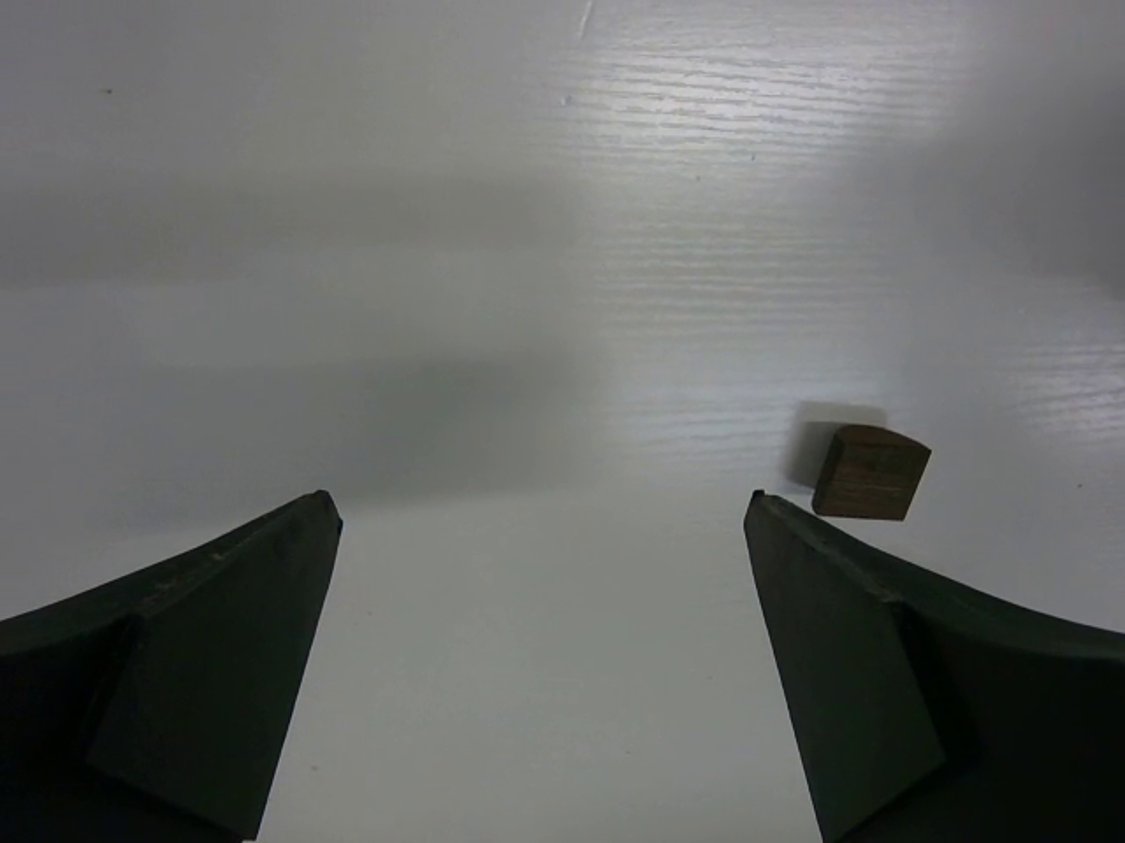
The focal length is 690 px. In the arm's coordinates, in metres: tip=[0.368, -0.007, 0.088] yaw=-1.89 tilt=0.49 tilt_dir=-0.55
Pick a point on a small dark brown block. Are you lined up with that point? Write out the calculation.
Small dark brown block: at (872, 469)
Spot straight below the gripper: (516, 385)
Gap right in the picture ≈ 0.121 m
Gap up in the picture ≈ -0.032 m
Picture right, in the arm's axes = (cos(yaw), sin(yaw)) = (cos(-1.89), sin(-1.89)) = (-0.314, -0.949)
Picture up, in the arm's axes = (-sin(yaw), cos(yaw)) = (0.949, -0.314)
Move = gap right × picture right + gap up × picture up = 0.121 × (-0.314, -0.949) + (-0.032) × (0.949, -0.314) = (-0.068, -0.105) m
Goal = tip + move = (0.368, -0.007) + (-0.068, -0.105) = (0.300, -0.112) m
Length of the move = √((-0.068)² + (-0.105)²) = 0.125 m
Lined up (within 0.02 m)? 0.125 ≥ 0.02, so no
